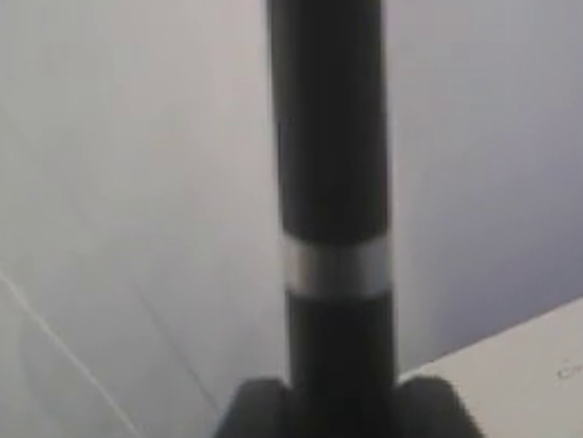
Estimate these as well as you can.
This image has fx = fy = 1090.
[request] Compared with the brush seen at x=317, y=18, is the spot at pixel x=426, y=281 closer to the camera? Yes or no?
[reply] no
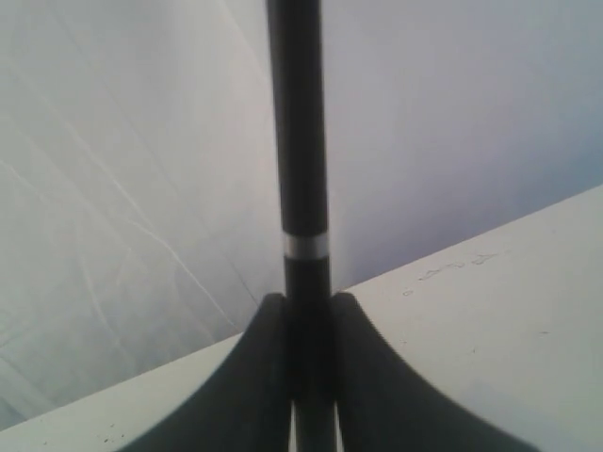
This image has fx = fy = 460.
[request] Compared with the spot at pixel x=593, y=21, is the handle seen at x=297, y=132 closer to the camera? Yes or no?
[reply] yes
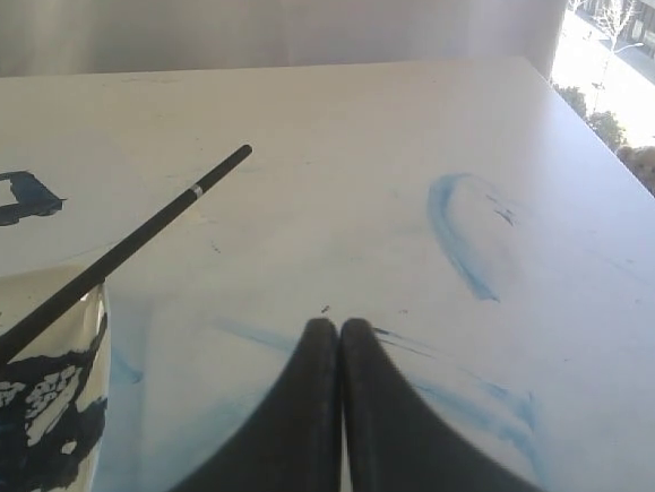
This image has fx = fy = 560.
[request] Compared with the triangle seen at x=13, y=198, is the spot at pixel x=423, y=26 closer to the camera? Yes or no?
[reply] no
